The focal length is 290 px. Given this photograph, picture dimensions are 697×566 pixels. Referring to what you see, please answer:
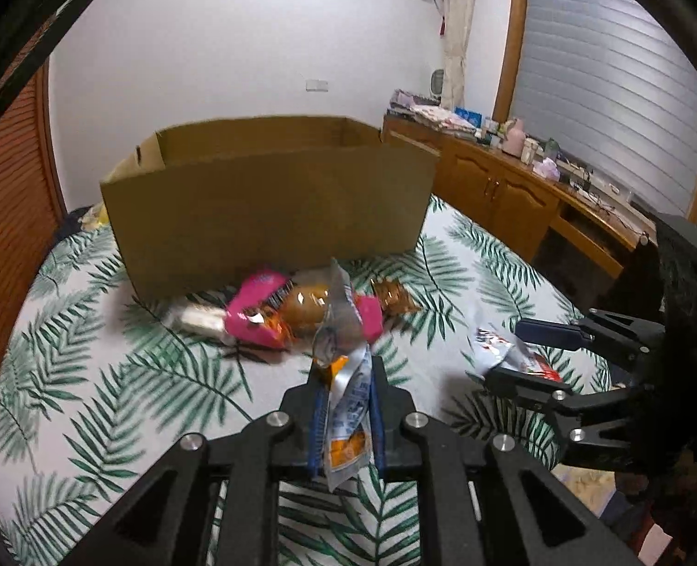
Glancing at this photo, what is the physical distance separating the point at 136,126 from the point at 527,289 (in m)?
2.116

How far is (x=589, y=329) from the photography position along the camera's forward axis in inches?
5.68

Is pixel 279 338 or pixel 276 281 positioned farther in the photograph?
pixel 276 281

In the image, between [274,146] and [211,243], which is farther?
[274,146]

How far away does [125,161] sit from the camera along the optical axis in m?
0.180

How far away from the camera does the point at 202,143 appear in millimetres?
334

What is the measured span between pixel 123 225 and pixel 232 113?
185.5cm

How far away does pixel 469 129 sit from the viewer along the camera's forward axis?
1.520 metres

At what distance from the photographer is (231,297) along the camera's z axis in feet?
0.780

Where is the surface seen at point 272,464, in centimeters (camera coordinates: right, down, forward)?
(-2.0, 4.7, 6.2)

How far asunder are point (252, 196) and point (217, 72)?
1.851 metres

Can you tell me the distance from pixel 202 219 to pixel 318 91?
1.994 m

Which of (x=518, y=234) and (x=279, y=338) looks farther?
(x=518, y=234)

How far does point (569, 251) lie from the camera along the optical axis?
3.886 ft

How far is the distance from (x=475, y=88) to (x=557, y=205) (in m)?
1.208

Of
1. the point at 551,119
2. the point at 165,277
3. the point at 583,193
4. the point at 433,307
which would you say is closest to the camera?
the point at 165,277

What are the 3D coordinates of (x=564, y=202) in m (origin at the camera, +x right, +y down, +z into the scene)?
(0.987, -0.380, 0.984)

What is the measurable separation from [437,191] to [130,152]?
2.087 meters

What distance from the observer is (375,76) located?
1.756 meters

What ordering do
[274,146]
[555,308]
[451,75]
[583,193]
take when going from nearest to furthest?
[555,308]
[274,146]
[583,193]
[451,75]

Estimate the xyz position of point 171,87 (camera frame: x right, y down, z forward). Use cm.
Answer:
(-111.3, -124.5, 120.3)

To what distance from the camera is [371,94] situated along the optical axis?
1848 mm

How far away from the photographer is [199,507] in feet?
0.150
